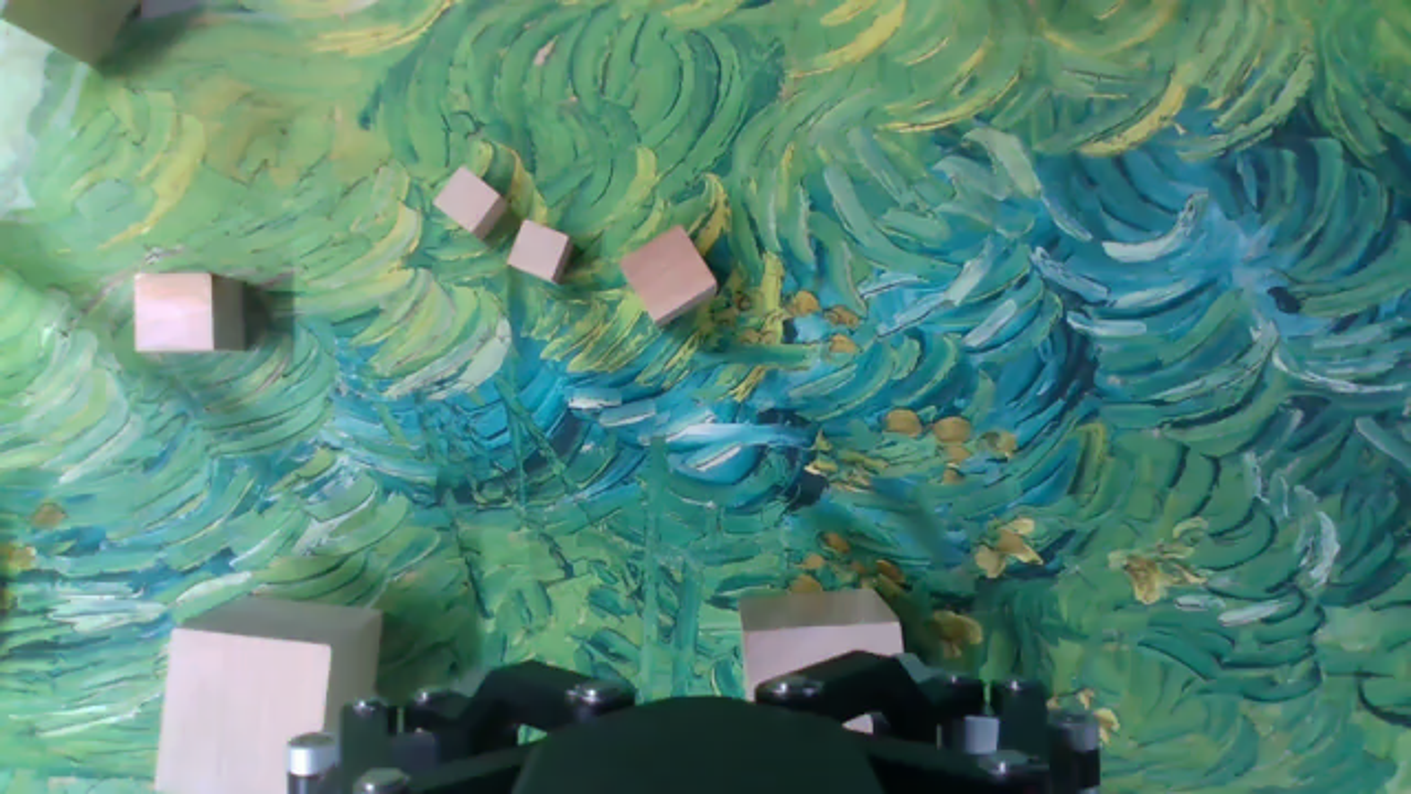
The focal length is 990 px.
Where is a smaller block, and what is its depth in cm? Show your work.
Position in the image: (468, 199)
Edge pixels: (448, 185), (496, 220)
Span in the image = √((496 − 448)² + (220 − 185)²) = 59 px
Physical span ≈ 2.3 cm
Distance from the camera = focal length × physical span / span in the image = 990 × 2.3 / 59 = 38.6 cm
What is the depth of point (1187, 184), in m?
0.43
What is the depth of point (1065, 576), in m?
0.42
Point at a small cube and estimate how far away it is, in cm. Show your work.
Position in the image: (188, 305)
Edge pixels: (190, 274), (190, 351)
Span in the image = 351 − 274 = 77 px
Physical span ≈ 3.0 cm
Distance from the camera = focal length × physical span / span in the image = 990 × 3.0 / 77 = 38.6 cm
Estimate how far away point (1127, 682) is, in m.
0.43
